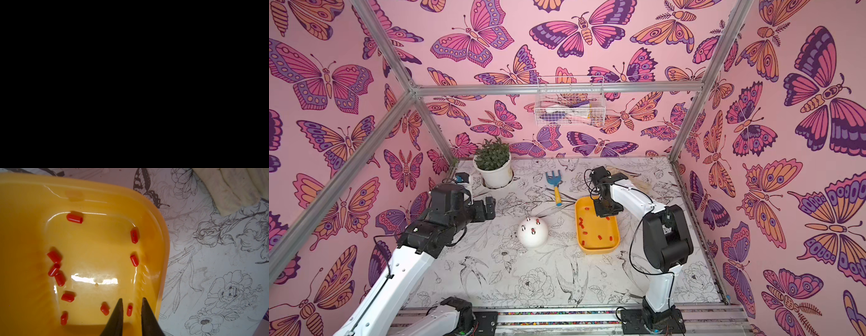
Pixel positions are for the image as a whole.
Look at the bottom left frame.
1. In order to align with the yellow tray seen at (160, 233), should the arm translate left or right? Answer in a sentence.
With the gripper as reference, the yellow tray seen at (160, 233) sits to the right.
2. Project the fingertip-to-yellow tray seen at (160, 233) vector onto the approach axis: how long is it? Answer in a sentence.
The remaining forward travel before the fingers are even with the yellow tray seen at (160, 233) is 2.0 cm.
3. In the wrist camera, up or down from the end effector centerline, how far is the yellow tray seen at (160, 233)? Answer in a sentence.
In the end effector frame, the vertical misalignment between the approach axis and the yellow tray seen at (160, 233) is 6.3 cm up.
